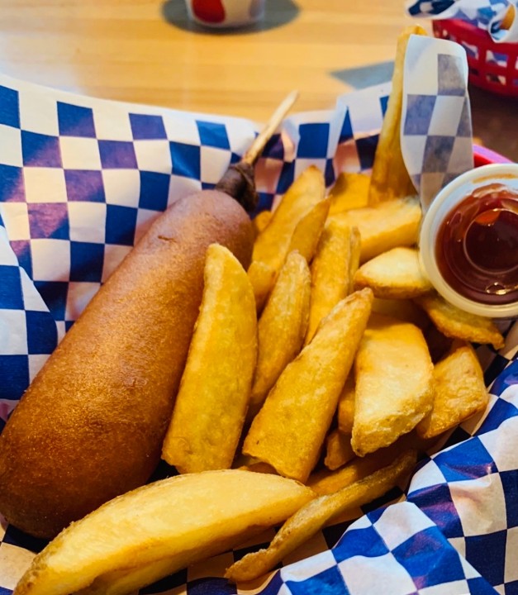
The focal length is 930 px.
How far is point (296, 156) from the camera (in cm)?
41.7
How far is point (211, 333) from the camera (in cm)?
30.9
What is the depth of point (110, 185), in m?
0.37
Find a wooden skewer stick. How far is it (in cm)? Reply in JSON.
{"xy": [245, 165], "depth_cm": 39.9}
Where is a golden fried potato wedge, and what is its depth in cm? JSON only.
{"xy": [215, 371], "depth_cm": 30.6}
